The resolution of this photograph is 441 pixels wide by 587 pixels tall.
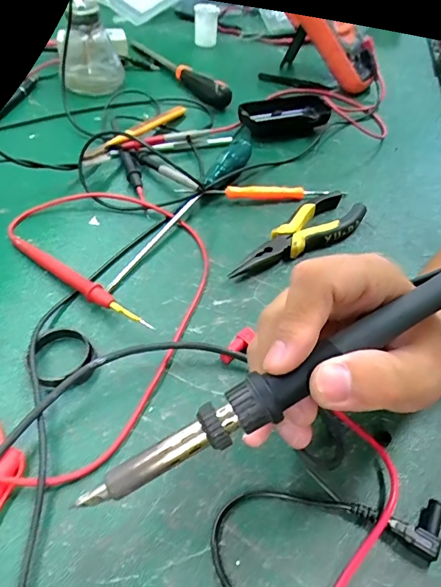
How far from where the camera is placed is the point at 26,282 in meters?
0.333

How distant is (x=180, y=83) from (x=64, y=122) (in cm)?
18.0

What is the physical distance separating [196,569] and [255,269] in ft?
0.694

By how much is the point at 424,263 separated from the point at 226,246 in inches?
6.98

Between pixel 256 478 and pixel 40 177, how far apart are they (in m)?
0.354

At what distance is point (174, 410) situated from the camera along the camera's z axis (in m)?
0.269

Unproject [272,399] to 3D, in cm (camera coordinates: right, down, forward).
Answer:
(2.1, 4.3, 17.1)

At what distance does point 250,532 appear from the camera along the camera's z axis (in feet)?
0.736

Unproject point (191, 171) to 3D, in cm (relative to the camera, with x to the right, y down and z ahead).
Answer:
(-3.0, -12.9, 44.5)

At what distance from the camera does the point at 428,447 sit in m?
0.262

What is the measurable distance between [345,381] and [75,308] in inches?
8.69

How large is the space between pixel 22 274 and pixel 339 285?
0.874 ft

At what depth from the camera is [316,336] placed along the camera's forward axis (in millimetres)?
168

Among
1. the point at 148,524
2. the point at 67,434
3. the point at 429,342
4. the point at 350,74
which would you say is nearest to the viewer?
the point at 429,342

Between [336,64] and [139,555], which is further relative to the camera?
[336,64]

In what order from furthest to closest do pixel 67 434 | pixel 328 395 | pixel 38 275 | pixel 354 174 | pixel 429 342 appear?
pixel 354 174, pixel 38 275, pixel 67 434, pixel 429 342, pixel 328 395

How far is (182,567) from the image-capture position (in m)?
0.213

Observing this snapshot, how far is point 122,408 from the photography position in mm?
267

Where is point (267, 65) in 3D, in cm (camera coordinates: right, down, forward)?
(6.8, -33.3, 61.8)

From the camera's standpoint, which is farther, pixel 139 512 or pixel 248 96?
pixel 248 96

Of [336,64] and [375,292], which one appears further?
[336,64]

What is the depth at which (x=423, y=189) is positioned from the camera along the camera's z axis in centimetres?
44.4

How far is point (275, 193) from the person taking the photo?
1.351 feet
